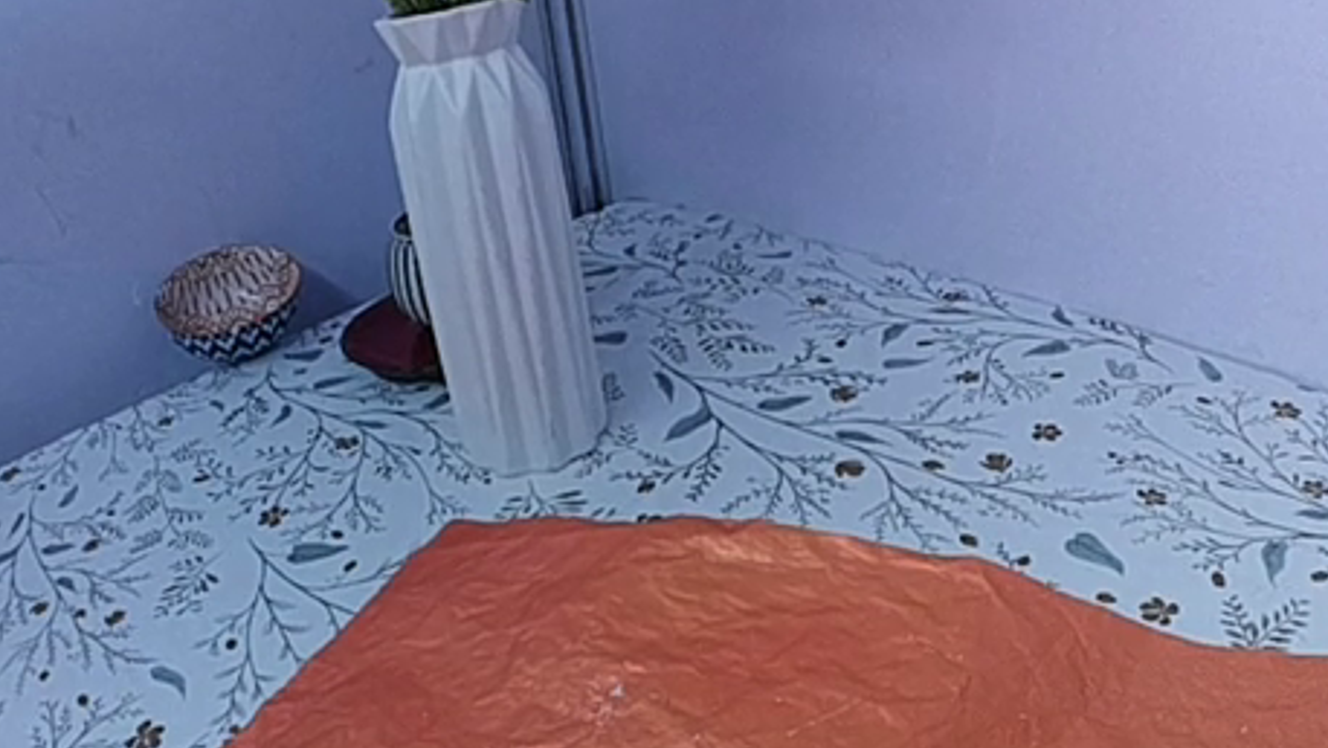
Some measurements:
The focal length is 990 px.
Question: How wide does the vase seen at (474, 123) measure, in cm? Leave out the unit.
Answer: 7.8

Question: Where along the depth axis is the vase seen at (474, 123), counting from the camera, in cm? Leave out the unit.
Answer: 43.9

